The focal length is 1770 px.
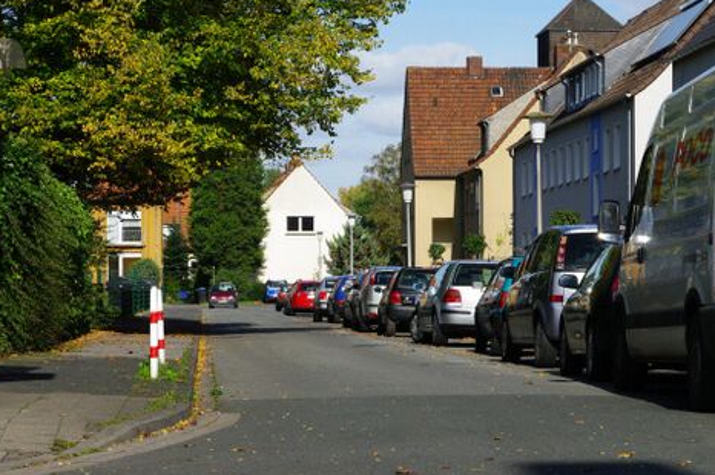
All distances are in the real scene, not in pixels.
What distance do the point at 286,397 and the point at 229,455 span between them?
6033 millimetres

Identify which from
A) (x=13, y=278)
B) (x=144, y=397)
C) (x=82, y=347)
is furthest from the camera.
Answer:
(x=82, y=347)

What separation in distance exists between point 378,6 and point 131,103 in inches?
347

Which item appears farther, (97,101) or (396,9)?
(396,9)

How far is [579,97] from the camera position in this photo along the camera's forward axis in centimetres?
6875

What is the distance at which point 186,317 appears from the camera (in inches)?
2467

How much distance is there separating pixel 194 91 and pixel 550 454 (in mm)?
26308

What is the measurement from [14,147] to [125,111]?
10389 millimetres

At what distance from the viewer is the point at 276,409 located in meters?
15.8

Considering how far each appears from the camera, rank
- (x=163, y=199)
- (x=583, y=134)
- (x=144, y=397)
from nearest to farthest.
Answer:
(x=144, y=397), (x=163, y=199), (x=583, y=134)

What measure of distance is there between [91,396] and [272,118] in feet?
76.8

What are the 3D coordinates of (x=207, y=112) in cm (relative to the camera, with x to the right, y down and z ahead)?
(-304, -254, 3609)

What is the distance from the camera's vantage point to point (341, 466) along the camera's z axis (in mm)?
10703

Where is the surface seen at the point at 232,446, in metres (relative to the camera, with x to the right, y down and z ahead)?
(-0.86, 1.44, 12.23)

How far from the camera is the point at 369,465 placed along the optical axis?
1076cm

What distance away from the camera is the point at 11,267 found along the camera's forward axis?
23515 mm

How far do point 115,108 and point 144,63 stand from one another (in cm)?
104

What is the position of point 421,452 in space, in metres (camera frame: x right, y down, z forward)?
(0.41, 1.39, 11.46)

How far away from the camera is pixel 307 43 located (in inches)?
1500

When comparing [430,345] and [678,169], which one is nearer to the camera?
[678,169]

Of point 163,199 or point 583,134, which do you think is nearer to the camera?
point 163,199

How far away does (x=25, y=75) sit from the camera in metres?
35.8

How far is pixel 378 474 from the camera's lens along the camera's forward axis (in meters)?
10.2
